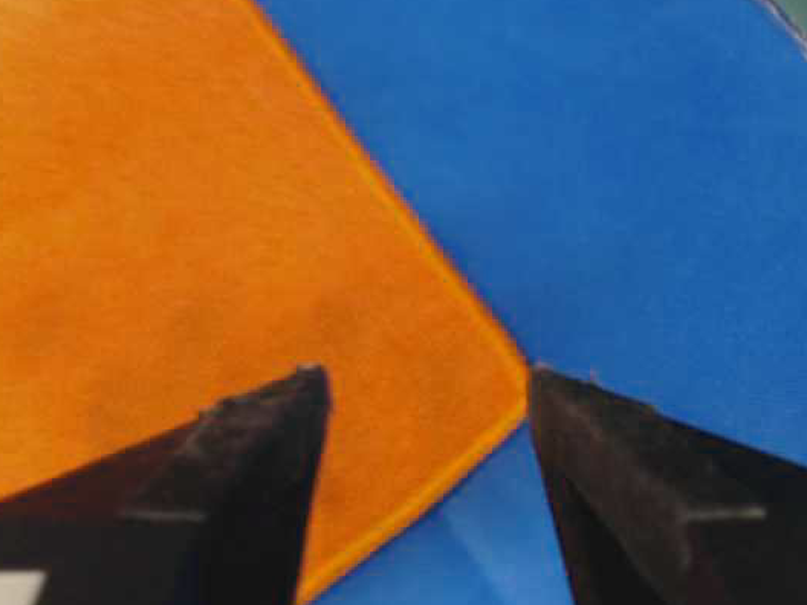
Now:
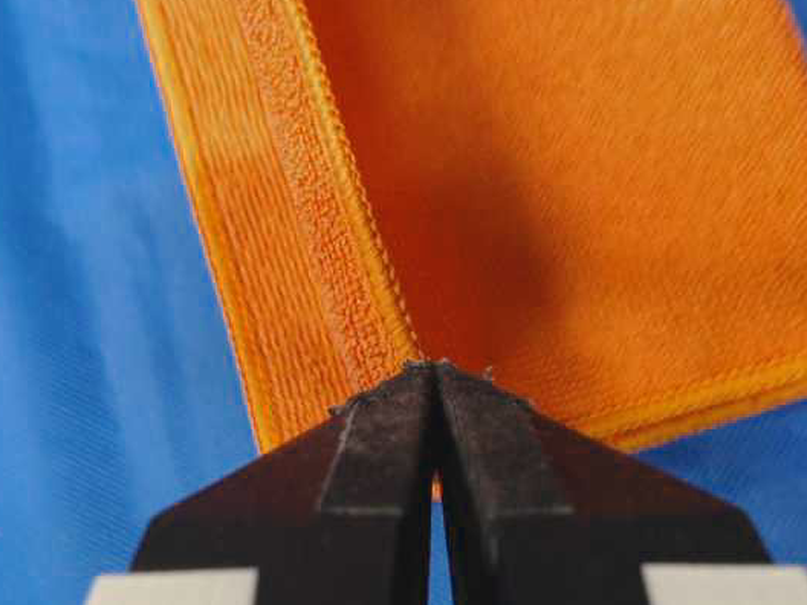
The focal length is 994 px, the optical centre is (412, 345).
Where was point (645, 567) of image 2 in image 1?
on the gripper
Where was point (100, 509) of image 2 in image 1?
out of view
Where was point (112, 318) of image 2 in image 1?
out of view
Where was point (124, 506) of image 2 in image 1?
out of view
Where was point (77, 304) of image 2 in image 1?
out of view
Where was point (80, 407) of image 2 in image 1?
out of view
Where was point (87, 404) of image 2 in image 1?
out of view
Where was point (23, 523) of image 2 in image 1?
out of view
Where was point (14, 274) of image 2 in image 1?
out of view
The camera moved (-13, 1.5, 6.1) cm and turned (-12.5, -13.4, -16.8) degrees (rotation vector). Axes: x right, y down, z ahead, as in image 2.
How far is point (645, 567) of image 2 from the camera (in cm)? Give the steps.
Match in image 1: it moves with the camera, so can't triangulate
Depth by eye ~ 7.8 cm
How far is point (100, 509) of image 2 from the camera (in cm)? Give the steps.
Match in image 1: out of view, so can't triangulate
Depth by eye ~ 23.5 cm
